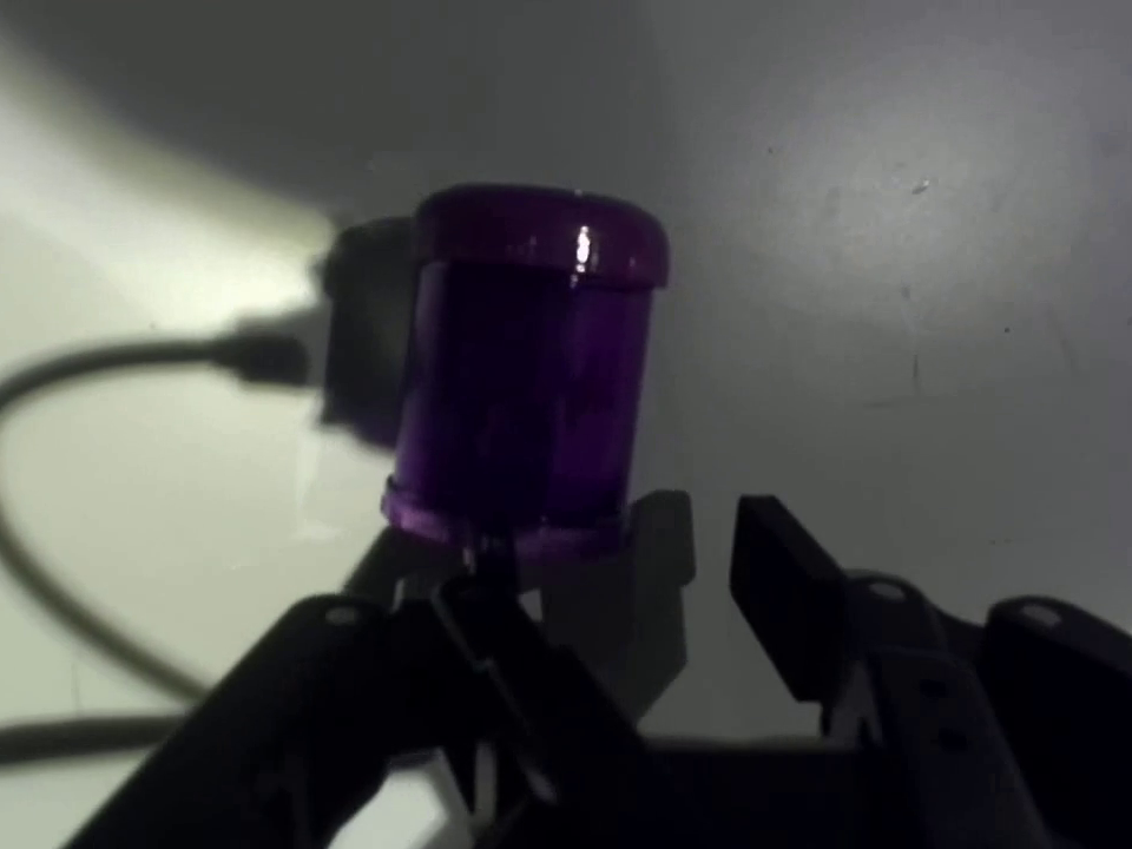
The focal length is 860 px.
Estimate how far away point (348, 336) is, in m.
0.179
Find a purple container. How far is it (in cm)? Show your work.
Location: (543, 257)
Endpoints: (508, 536), (547, 190)
Size in the image = √((547 − 508)² + (536 − 190)²) = 348 px
Physical size ≈ 5.5 cm
Depth = focal length × physical size / size in the image = 860 × 5.5 / 348 = 13.6 cm
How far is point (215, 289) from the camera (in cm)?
17.6
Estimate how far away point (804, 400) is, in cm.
18.7
